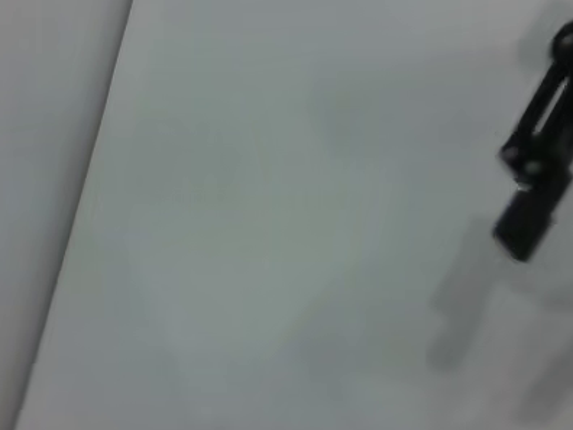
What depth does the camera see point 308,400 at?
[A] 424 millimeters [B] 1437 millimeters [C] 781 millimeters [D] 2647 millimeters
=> A
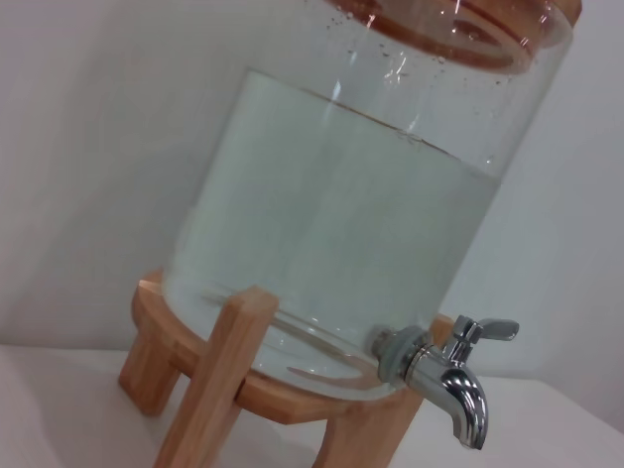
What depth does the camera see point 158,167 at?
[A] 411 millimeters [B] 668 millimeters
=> A
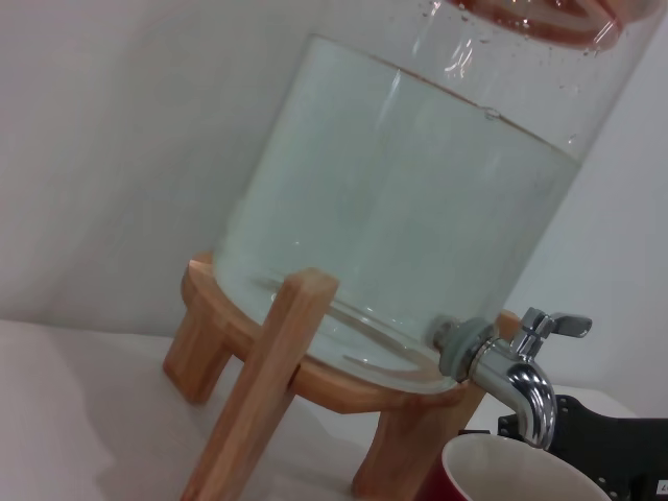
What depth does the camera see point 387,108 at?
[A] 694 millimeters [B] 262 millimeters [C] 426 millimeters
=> B
